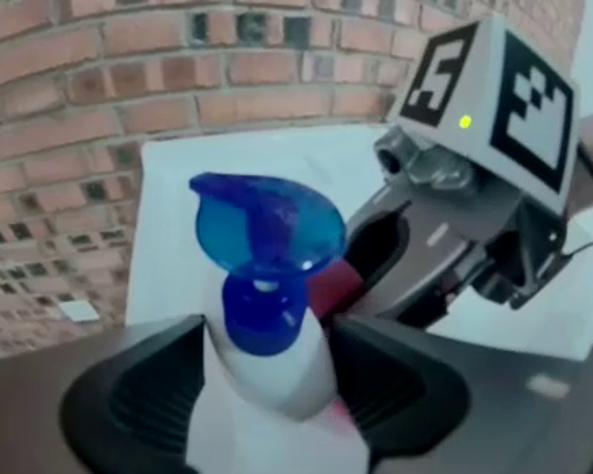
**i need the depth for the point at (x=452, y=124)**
0.086 m

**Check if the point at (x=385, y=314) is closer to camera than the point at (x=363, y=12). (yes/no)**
yes

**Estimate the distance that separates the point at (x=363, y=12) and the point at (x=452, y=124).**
0.412 m

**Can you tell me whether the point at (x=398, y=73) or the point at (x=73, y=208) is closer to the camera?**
the point at (x=73, y=208)

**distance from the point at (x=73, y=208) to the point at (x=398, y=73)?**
0.700 m

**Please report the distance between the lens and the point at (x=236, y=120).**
0.371 m

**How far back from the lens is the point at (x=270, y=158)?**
0.396 m

